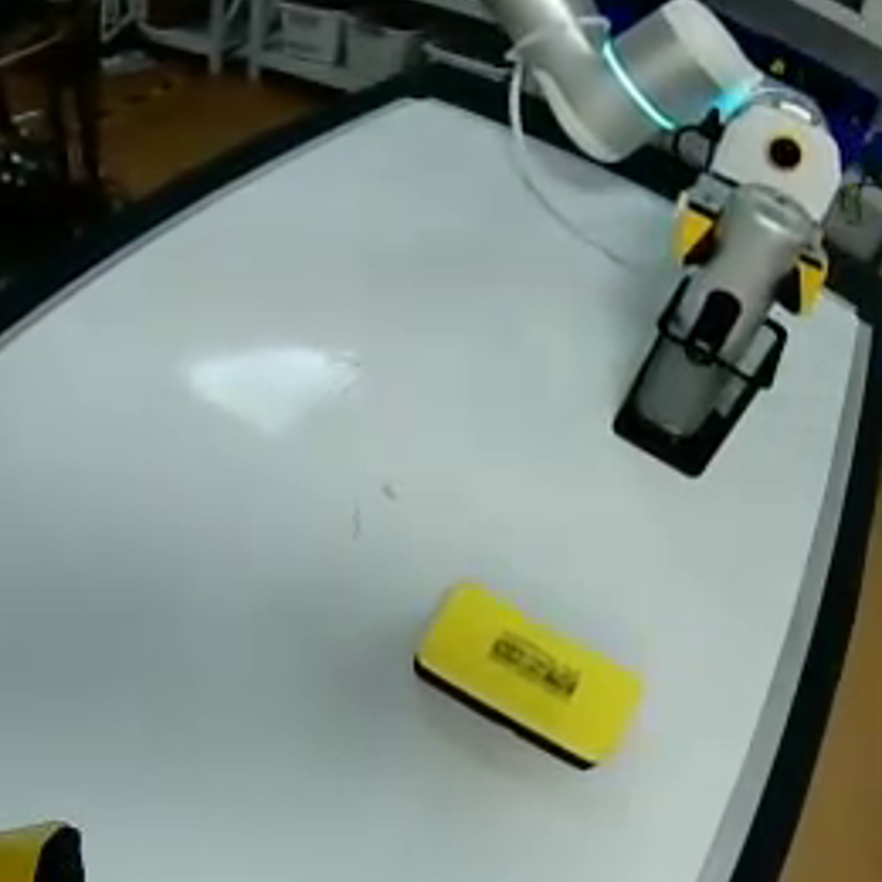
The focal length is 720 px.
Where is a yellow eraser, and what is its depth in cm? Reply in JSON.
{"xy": [486, 653], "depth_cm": 34.9}
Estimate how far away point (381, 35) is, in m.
1.97
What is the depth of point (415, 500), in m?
0.42
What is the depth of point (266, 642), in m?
0.35
